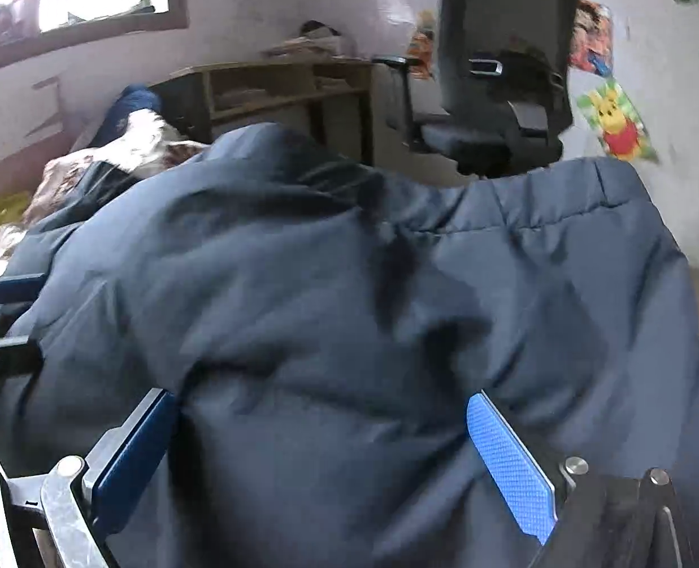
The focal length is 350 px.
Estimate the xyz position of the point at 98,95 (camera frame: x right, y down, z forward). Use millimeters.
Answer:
(-742, -584, 729)

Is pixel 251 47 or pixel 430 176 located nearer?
pixel 251 47

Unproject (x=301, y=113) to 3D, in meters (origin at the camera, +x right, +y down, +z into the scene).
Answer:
(-0.241, -0.910, 1.680)

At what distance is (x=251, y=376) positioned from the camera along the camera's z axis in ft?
0.384

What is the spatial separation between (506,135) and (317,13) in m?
1.362

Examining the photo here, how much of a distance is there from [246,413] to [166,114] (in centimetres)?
87.8

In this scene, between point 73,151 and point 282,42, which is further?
point 282,42

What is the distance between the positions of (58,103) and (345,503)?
1135 mm

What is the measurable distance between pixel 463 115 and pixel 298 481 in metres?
0.806

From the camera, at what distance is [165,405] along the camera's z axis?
0.315 feet

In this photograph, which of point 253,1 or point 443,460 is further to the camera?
point 253,1

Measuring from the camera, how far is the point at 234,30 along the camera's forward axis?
1115 mm

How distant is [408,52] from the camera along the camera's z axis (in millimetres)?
1379

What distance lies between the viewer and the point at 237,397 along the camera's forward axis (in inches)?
4.45

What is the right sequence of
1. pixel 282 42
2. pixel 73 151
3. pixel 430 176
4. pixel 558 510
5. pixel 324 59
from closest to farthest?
pixel 558 510 < pixel 73 151 < pixel 324 59 < pixel 282 42 < pixel 430 176

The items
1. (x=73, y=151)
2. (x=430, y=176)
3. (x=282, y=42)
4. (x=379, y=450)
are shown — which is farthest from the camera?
(x=430, y=176)

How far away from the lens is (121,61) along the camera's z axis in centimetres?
75.3

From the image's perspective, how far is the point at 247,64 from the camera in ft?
2.564

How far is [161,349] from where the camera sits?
0.388ft

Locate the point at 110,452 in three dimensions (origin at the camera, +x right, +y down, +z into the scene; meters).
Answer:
(-0.060, 0.043, 0.065)

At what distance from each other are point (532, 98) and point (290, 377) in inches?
35.31

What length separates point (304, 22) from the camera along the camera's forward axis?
1.434m

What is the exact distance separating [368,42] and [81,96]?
1314 mm
